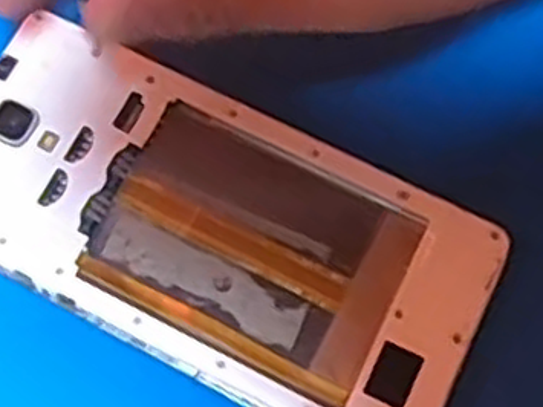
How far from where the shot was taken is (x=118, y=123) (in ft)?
0.84

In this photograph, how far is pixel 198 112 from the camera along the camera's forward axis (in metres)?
0.26

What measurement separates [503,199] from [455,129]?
0.074ft

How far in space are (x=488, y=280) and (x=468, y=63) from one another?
0.06 metres

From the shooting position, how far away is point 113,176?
0.25 meters

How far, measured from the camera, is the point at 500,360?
0.25 meters

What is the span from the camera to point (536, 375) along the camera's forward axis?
0.25 m

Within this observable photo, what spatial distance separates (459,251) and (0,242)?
115mm

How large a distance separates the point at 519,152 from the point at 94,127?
113 millimetres

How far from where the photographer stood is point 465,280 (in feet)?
0.83

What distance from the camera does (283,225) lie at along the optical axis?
0.839 feet

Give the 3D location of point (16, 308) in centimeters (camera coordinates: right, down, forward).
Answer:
(-6.7, 2.8, 25.3)

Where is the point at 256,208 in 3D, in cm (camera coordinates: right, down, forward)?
(-0.4, 0.1, 25.6)

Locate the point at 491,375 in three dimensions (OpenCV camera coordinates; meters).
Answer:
(0.053, 0.042, 0.249)

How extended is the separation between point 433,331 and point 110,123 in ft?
0.32

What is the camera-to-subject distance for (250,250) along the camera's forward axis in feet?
0.83

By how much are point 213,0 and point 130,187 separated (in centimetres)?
6.3

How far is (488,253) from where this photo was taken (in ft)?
0.84
